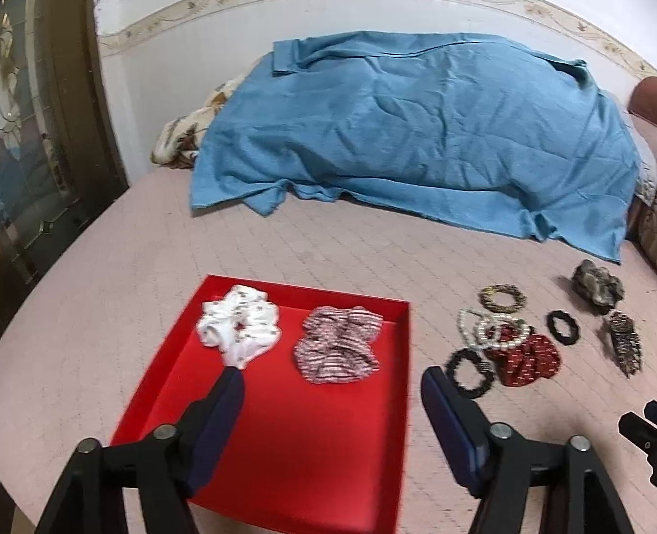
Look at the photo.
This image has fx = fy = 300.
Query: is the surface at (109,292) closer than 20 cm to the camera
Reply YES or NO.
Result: NO.
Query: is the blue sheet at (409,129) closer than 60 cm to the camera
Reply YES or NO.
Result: YES.
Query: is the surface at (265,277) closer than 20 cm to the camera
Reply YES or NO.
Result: NO.
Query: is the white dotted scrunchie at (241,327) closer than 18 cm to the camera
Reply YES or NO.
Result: NO.
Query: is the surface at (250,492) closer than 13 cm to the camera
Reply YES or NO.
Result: NO.
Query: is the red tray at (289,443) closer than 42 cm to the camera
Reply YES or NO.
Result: YES.
